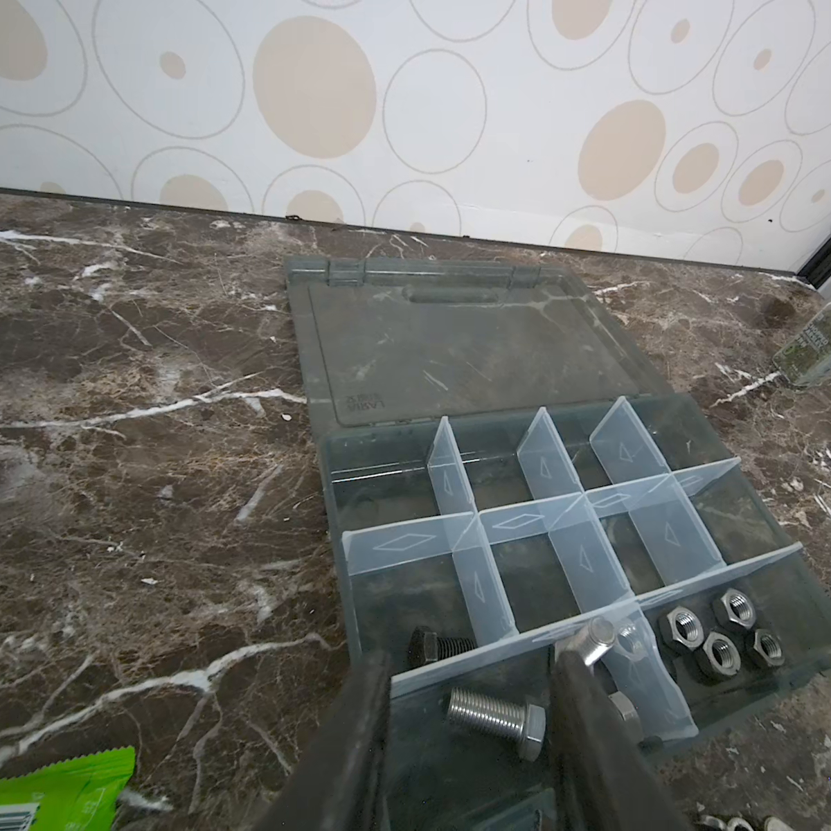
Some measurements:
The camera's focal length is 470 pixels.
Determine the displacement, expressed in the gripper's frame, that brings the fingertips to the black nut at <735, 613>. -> right 191 mm; down 178 mm; forward 172 mm
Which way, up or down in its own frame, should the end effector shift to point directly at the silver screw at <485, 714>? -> down
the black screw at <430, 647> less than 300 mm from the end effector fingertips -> yes
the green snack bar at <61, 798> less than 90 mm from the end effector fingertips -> no
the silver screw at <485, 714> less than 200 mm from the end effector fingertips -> yes
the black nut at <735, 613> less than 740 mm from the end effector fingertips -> yes
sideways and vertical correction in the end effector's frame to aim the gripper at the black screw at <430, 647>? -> left 18 mm; down 124 mm
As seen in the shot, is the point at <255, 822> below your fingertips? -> yes
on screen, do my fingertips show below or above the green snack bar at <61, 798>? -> above
